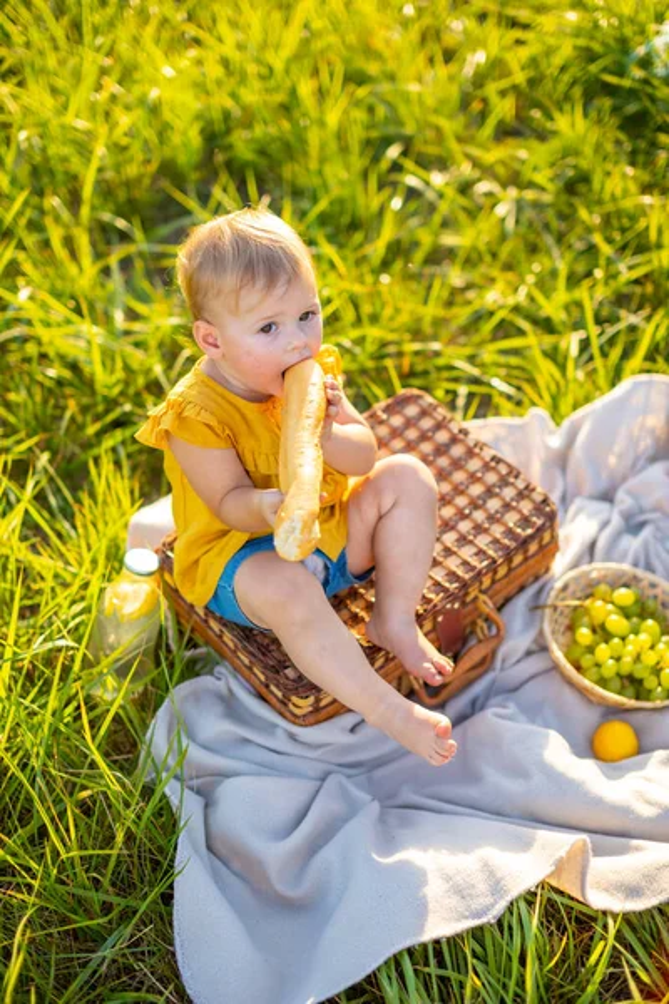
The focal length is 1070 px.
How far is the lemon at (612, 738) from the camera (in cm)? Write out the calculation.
Opposite edges: (590, 741), (639, 741)
Physical size ≈ 9.6 cm
Size in the image = 639 − 590 = 49 px
Distance = focal length × physical size / size in the image = 1070 × 9.6 / 49 = 209.6 cm
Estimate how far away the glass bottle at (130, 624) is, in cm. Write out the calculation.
Opposite edges: (142, 548), (113, 700)
Physical size ≈ 33.0 cm
Size in the image = √((142 − 113)² + (700 − 548)²) = 155 px
Distance = focal length × physical size / size in the image = 1070 × 33.0 / 155 = 227.8 cm
